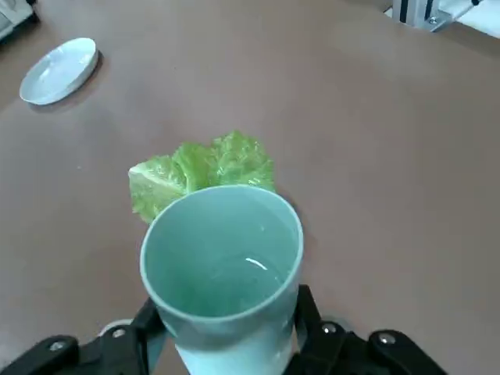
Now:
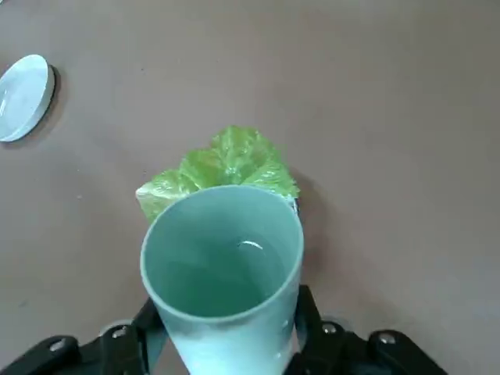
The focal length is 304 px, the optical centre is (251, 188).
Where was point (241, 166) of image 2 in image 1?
[232, 169]
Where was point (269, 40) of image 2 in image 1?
[295, 71]
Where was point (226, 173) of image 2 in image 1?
[217, 173]
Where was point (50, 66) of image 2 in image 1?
[97, 50]
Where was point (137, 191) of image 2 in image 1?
[130, 170]
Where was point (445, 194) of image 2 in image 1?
[422, 248]
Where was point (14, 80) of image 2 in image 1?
[62, 55]
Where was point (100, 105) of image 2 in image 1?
[128, 93]
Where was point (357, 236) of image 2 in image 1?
[326, 267]
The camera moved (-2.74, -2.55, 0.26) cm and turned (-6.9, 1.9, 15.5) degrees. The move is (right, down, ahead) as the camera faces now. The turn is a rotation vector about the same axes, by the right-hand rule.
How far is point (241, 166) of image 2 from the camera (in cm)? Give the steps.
In image 1: (232, 169)
Lens distortion: small
Without the rotation = (232, 169) rotated by (6.9, -1.9, -15.5) degrees = (212, 139)
Parallax in x = 212 - 241 = -29 px
Pixels from centre = 212 - 251 = -39 px
Depth = (focal length * move right - pixels from centre * move ahead) / parallax = (304 * (-2.74) - (-39) * 0.26) / (-29) = (-832.96 - (-10.14)) / (-29) = -822.82 / (-29) = 28.4 cm
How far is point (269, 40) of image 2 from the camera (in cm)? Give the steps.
In image 1: (295, 71)
Lens distortion: small
Without the rotation = (295, 71) rotated by (6.9, -1.9, -15.5) degrees = (247, 21)
Parallax in x = 247 - 269 = -22 px
Pixels from centre = 247 - 251 = -4 px
Depth = (focal length * move right - pixels from centre * move ahead) / parallax = (304 * (-2.74) - (-4) * 0.26) / (-22) = (-832.96 - (-1.04)) / (-22) = -831.92 / (-22) = 37.8 cm
